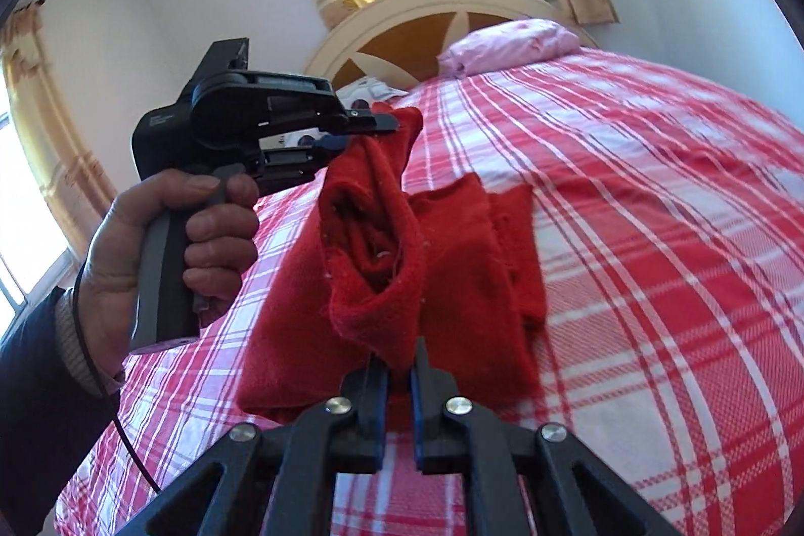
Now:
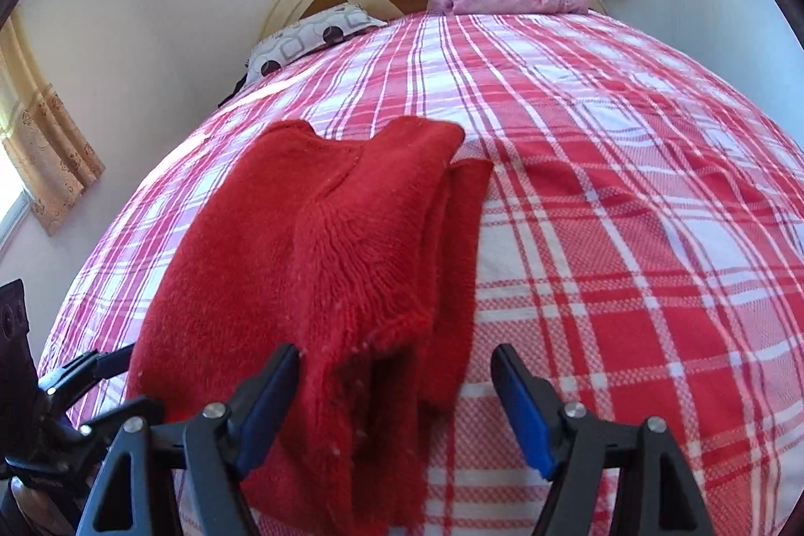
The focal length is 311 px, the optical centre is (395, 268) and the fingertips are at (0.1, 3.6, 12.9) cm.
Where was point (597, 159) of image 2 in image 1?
[607, 171]
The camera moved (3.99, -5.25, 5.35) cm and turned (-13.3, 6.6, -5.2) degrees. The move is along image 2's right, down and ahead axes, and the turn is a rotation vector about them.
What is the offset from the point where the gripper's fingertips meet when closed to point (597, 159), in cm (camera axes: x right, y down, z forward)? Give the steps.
Same point in image 1: (607, 171)
Lens distortion: significant, but it mostly cancels in the depth
Corrected for the turn = (607, 171) rotated by (13.3, -6.6, 5.2) degrees = (586, 114)
Parallax in y = 114 - 159 = -45 px
Pixels from centre = 114 - 268 = -154 px
Depth = (focal length · move down - pixels from centre · move ahead) / parallax = (311 · (-5.25) - (-154) · 5.35) / (-45) = (-1632.75 - (-823.9)) / (-45) = -808.85 / (-45) = 18.0 cm
Right of the camera ≈ 14.7 cm
Down from the camera ≈ -7.8 cm
Offset = (right, down, depth) - fingertips = (14.7, -7.8, 18.0) - (0.1, 3.6, 12.9) = (14.6, -11.4, 5.1) cm
If I closed now, would that point be between the fingertips? no
